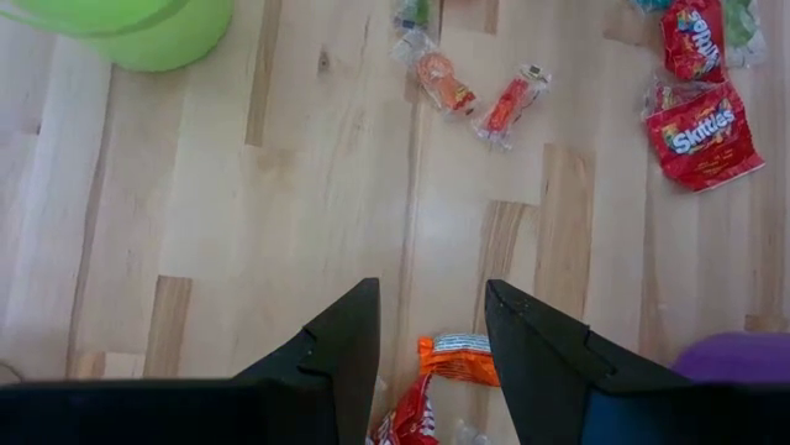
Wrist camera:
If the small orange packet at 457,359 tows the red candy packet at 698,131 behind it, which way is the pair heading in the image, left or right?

left

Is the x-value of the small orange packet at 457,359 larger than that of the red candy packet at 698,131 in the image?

no

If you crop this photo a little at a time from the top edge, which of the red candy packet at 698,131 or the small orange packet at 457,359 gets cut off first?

the red candy packet

